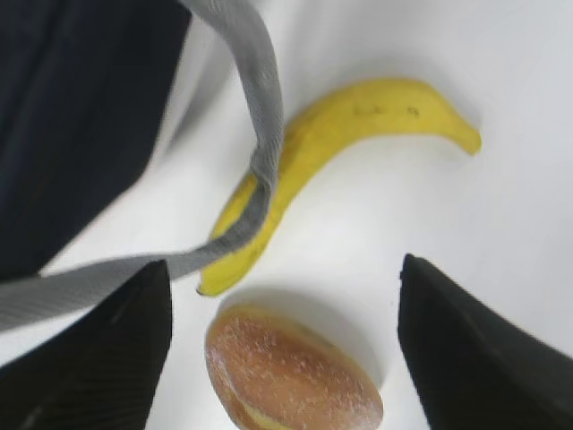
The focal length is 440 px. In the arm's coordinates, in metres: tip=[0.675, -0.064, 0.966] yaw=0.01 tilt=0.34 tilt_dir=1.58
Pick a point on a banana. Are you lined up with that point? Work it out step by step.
Banana: pixel (364, 109)
Going straight down, the gripper lands at: (279, 216)
Offset right in the image ≈ 0.053 m
Offset up in the image ≈ 0.066 m
Image right, in the arm's axes = (cos(yaw), sin(yaw)) = (cos(0.01), sin(0.01)) = (1.000, 0.010)
Image up, in the arm's axes = (-sin(yaw), cos(yaw)) = (-0.010, 1.000)
Move = offset right · image right + offset up · image up = 0.053 · (1.000, 0.010) + 0.066 · (-0.010, 1.000) = (0.052, 0.067) m
Target = tip + move = (0.675, -0.064) + (0.052, 0.067) = (0.727, 0.003) m
Distance to move = √(0.052² + 0.067²) = 0.085 m
Lined up (within 0.02 m)? 0.085 ≥ 0.02, so no
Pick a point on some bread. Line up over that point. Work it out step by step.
Bread: pixel (279, 378)
Going straight down, the gripper lands at: (279, 216)
Offset right in the image ≈ 0.000 m
Offset up in the image ≈ -0.082 m
Image right, in the arm's axes = (cos(yaw), sin(yaw)) = (cos(0.01), sin(0.01)) = (1.000, 0.010)
Image up, in the arm's axes = (-sin(yaw), cos(yaw)) = (-0.010, 1.000)
Move = offset right · image right + offset up · image up = 0.000 · (1.000, 0.010) + (-0.082) · (-0.010, 1.000) = (0.001, -0.082) m
Target = tip + move = (0.675, -0.064) + (0.001, -0.082) = (0.676, -0.146) m
Distance to move = √(0.001² + (-0.082)²) = 0.082 m
Lined up to begin with (within 0.02 m)? 0.082 ≥ 0.02, so no
